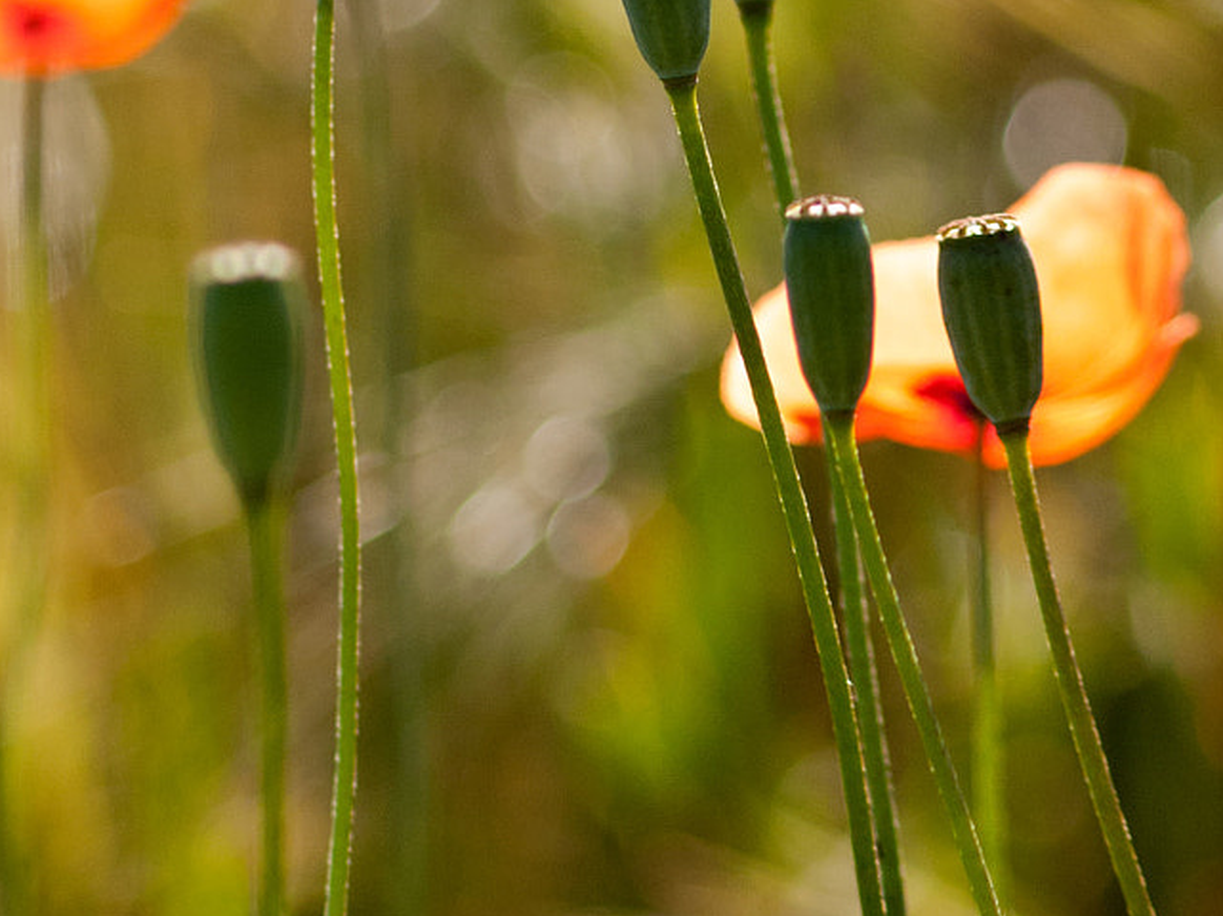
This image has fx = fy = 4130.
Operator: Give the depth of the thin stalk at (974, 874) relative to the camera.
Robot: 29.3 centimeters
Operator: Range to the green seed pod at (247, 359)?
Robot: 33.4 centimeters
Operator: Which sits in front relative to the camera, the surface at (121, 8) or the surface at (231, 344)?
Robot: The surface at (231, 344)
